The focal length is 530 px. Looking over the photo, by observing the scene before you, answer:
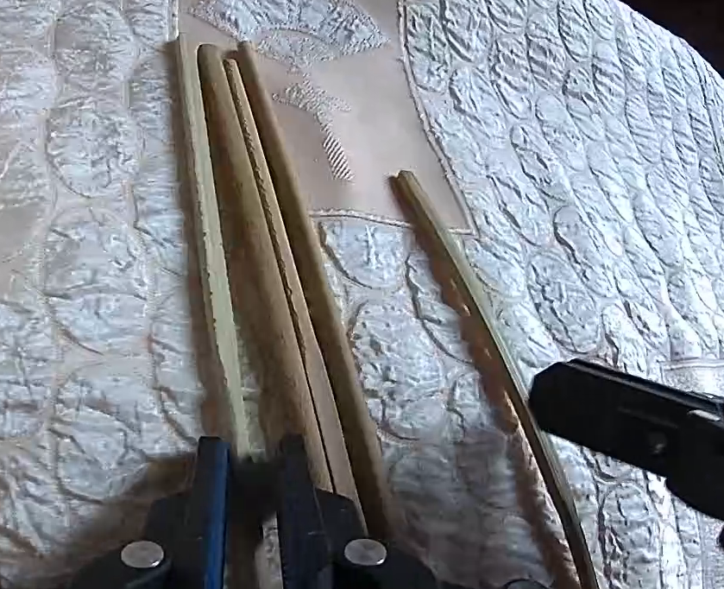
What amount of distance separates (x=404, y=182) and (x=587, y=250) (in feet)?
0.30

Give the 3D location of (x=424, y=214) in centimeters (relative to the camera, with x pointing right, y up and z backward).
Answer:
(2.3, 2.8, -18.4)

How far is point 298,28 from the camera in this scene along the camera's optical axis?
19.9 centimetres

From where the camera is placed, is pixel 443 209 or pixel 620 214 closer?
pixel 443 209

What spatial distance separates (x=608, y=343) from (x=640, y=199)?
0.390ft

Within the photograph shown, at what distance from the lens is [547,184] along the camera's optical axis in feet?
0.75

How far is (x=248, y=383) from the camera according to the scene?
0.13m

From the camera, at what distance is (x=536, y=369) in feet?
0.58

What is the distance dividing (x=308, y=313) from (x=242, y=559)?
6.9cm

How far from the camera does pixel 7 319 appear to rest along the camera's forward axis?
112mm

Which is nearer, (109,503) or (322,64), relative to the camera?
(109,503)

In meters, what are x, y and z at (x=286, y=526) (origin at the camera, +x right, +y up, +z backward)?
(-0.012, -0.041, -0.086)

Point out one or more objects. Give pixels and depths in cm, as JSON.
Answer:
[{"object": "pale quilted cloth", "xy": [590, 139], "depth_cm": 26.6}]

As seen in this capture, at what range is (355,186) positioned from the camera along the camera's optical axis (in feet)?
0.58

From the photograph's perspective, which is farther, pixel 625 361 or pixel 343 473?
pixel 625 361

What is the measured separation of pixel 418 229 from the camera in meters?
0.18

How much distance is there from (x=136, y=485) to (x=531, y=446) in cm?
12.0

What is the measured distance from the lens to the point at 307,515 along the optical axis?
0.291 feet
